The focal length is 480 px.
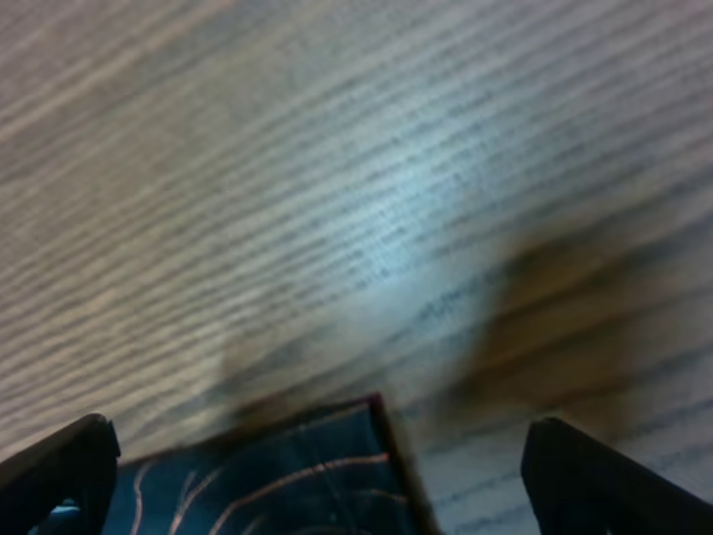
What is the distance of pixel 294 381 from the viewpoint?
124mm

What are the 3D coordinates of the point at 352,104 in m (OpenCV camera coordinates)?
(-0.001, -0.040, 0.118)

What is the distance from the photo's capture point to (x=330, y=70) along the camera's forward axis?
0.119 m

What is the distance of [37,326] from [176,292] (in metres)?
0.053

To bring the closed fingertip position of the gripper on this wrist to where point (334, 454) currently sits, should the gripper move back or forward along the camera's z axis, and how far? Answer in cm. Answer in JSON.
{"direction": "forward", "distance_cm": 2.6}

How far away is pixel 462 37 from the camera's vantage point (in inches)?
4.38

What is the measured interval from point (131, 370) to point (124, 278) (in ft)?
0.089

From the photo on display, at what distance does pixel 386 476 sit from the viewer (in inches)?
4.64

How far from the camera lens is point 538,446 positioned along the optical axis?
0.093m

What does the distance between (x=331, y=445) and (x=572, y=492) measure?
5.8 cm

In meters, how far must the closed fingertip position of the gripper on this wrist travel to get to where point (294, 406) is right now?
0.031

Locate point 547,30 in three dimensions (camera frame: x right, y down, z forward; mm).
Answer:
(41, -51, 107)

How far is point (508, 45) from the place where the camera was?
109 mm

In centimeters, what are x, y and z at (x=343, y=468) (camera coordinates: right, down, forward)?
(-0.3, 5.0, 12.0)

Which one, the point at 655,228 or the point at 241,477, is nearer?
the point at 655,228

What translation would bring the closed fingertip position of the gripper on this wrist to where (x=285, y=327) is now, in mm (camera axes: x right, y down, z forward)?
(-11, -19, 30)

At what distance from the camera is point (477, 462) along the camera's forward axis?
4.49 inches

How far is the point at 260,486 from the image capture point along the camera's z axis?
0.127 meters

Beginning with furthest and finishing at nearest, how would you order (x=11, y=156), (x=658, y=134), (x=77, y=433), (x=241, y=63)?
(x=11, y=156) > (x=241, y=63) > (x=658, y=134) > (x=77, y=433)

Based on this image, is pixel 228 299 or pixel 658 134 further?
pixel 228 299

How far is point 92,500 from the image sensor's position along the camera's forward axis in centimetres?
8.3

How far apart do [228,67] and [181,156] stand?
1.06 inches

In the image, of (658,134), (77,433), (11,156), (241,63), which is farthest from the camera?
(11,156)

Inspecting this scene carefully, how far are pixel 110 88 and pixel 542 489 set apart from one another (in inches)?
5.81

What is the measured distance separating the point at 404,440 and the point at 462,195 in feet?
0.197

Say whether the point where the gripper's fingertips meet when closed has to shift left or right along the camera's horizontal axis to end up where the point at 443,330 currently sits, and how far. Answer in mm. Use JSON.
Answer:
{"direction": "right", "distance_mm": 28}

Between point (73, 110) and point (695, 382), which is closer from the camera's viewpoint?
point (695, 382)
